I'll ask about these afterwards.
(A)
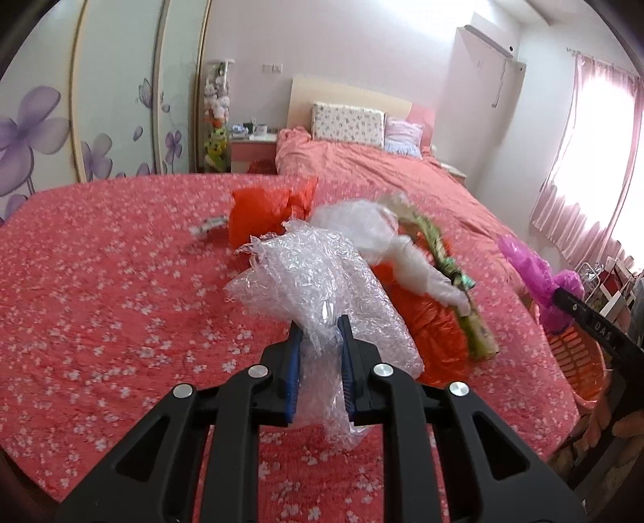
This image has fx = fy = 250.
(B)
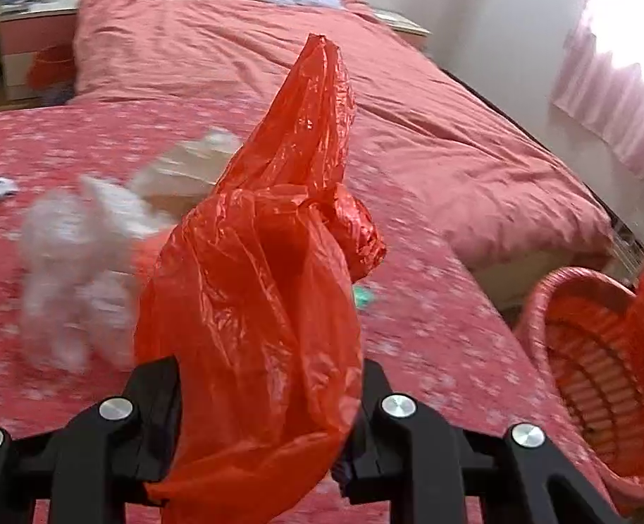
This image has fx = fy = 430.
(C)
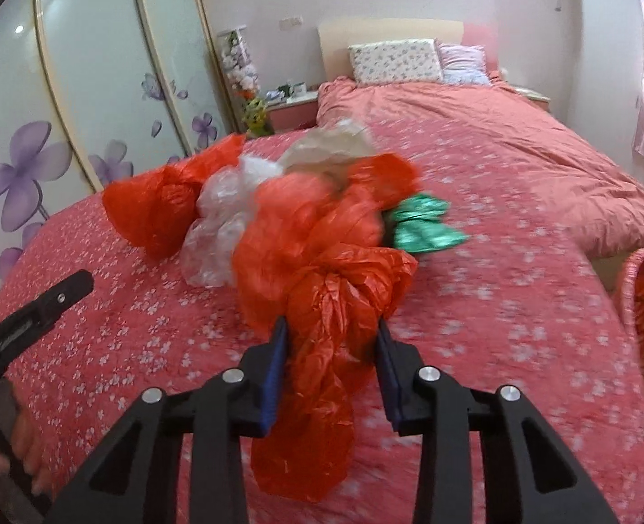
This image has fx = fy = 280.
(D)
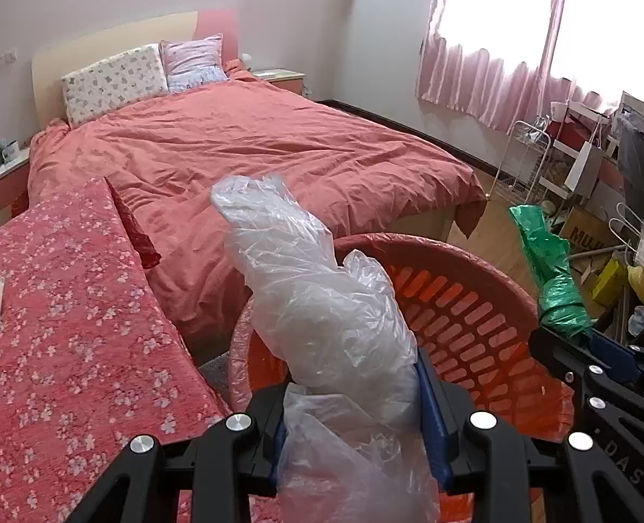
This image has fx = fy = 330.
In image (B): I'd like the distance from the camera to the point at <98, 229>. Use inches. 9.2 inches
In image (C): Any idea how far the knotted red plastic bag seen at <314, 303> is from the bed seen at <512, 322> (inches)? 5.3 inches
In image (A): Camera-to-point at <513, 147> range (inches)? 83.5 inches
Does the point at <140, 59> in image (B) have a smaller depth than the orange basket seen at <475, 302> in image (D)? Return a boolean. false
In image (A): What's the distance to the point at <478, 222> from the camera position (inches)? 48.2 inches
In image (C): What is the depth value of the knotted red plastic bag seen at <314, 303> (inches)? 4.1 inches
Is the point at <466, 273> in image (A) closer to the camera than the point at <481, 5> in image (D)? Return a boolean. true
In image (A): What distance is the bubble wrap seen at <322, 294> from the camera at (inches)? 5.2 inches
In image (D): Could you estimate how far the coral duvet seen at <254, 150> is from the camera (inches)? 42.8 inches
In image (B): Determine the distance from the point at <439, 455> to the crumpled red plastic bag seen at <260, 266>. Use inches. 2.1 inches
